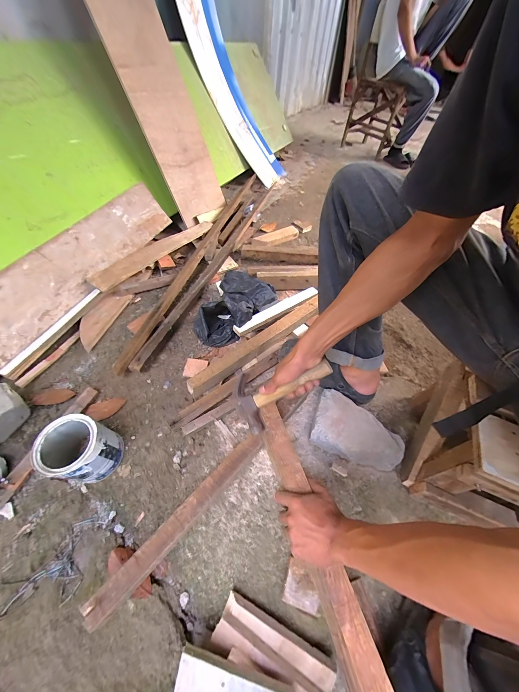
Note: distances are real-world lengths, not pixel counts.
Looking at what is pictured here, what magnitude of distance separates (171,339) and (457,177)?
71.8 cm

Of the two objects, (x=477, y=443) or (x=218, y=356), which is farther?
(x=218, y=356)

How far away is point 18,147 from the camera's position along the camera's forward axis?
67.4cm

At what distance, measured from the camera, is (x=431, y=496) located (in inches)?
19.65

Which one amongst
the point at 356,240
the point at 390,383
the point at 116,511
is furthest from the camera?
the point at 390,383

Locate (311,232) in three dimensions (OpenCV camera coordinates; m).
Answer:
(0.262, -0.573, 1.239)

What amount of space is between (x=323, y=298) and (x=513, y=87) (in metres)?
0.40

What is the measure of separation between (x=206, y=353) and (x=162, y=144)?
0.81 metres

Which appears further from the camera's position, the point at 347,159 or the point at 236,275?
the point at 347,159

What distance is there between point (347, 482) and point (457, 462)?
22.1 centimetres

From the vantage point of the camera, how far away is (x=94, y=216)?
81.1 centimetres

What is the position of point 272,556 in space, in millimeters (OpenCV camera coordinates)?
(23, 404, 479)

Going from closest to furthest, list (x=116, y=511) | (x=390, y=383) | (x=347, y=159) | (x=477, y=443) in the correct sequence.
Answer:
(x=477, y=443) < (x=116, y=511) < (x=390, y=383) < (x=347, y=159)

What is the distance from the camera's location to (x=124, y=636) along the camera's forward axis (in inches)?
16.43

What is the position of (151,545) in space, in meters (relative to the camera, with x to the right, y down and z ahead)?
(-0.189, 0.346, 0.432)

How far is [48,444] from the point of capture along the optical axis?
1.645ft

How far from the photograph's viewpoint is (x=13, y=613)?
1.382 feet

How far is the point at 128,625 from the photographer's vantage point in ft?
1.39

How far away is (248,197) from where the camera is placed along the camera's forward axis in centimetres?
138.4

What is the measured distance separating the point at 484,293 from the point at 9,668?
92.5 centimetres

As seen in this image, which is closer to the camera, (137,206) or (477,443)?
(477,443)

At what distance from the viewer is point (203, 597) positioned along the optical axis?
0.45 metres

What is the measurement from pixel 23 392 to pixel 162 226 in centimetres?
72.8
